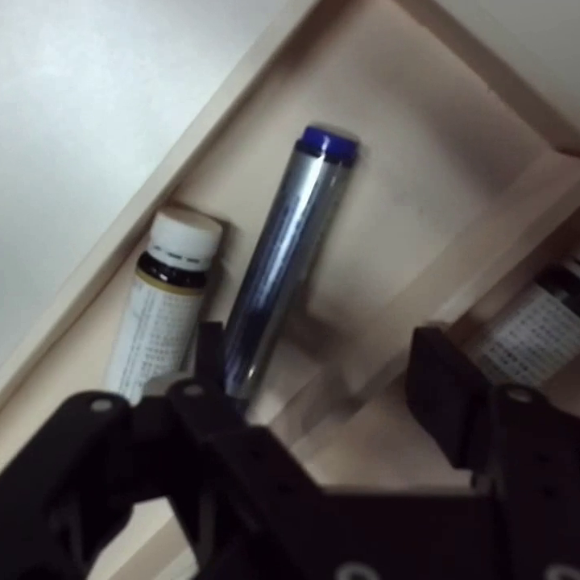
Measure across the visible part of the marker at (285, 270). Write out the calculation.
Physical size ≈ 1.9 cm
Edge pixels: (251, 257), (306, 278)
Size in the image = √((306 − 251)² + (278 − 257)²) = 59 px
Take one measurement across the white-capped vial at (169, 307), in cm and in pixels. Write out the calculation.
Physical size ≈ 2.4 cm
Edge pixels: (128, 296), (199, 316)
Size in the image = √((199 − 128)² + (316 − 296)²) = 74 px
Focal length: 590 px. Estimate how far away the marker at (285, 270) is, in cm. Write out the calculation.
Depth = focal length × physical size / size in the image = 590 × 1.9 / 59 = 19.0 cm
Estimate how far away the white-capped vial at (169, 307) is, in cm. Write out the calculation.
Depth = focal length × physical size / size in the image = 590 × 2.4 / 74 = 19.1 cm
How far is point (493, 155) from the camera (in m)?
0.178
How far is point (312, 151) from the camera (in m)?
0.173
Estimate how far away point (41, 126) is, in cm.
19.9
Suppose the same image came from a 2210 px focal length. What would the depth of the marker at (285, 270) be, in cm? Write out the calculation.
Depth = focal length × physical size / size in the image = 2210 × 1.9 / 59 = 71.2 cm
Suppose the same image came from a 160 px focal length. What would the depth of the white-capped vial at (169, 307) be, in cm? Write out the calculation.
Depth = focal length × physical size / size in the image = 160 × 2.4 / 74 = 5.2 cm
